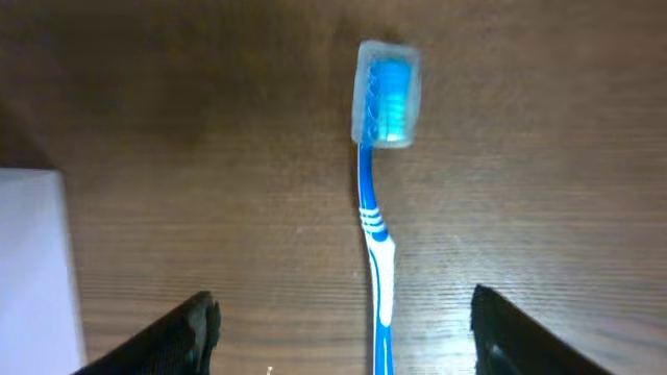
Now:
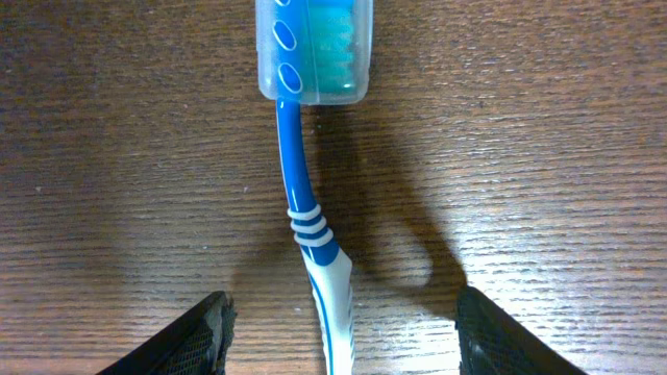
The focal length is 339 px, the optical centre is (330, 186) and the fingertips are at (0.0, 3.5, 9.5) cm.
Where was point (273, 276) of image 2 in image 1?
[342, 251]
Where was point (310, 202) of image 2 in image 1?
[374, 203]
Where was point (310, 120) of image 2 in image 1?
[377, 161]
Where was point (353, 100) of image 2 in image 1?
[408, 148]
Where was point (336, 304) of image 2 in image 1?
[385, 269]
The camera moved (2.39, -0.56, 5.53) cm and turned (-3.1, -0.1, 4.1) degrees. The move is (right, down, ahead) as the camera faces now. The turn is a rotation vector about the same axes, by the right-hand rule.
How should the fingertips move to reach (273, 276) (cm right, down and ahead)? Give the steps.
Match in image 1: (342, 251)
Lens distortion: small
With the camera's turn undone = (342, 251) rotated by (3.1, 0.1, -4.1) degrees = (346, 231)
Parallax in x = 346 - 273 = 73 px
Pixels from centre = 346 - 330 = 16 px
Depth = (focal length * move right - pixels from centre * move ahead) / parallax = (339 * 2.39 - 16 * 5.53) / 73 = (810.21 - 88.48) / 73 = 721.73 / 73 = 9.9 cm
Right of the camera = (x - centre x) * depth / focal length = (273 - 330) * 9.9 / 339 = -1.7 cm
Down from the camera = (y - centre y) * depth / focal length = (276 - 186) * 9.9 / 339 = 2.6 cm
Offset = (right, down, depth) - fingertips = (-1.7, 2.6, 9.9) - (0.0, 3.5, 9.5) = (-1.7, -0.9, 0.4) cm
Would closing now pinch that exact spot? maybe
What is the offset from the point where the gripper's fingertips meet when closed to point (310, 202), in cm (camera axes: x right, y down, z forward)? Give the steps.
Match in image 1: (374, 203)
Lens distortion: small
With the camera's turn undone = (374, 203) rotated by (3.1, 0.1, -4.1) degrees = (375, 181)
Parallax in x = 375 - 310 = 65 px
Pixels from centre = 375 - 330 = 45 px
Depth = (focal length * move right - pixels from centre * move ahead) / parallax = (339 * 2.39 - 45 * 5.53) / 65 = (810.21 - 248.85) / 65 = 561.36 / 65 = 8.6 cm
Right of the camera = (x - centre x) * depth / focal length = (310 - 330) * 8.6 / 339 = -0.5 cm
Down from the camera = (y - centre y) * depth / focal length = (202 - 186) * 8.6 / 339 = 0.4 cm
Offset = (right, down, depth) - fingertips = (-0.5, 0.4, 8.6) - (0.0, 3.5, 9.5) = (-0.5, -3.1, -0.9) cm
Would closing now pinch that exact spot? no
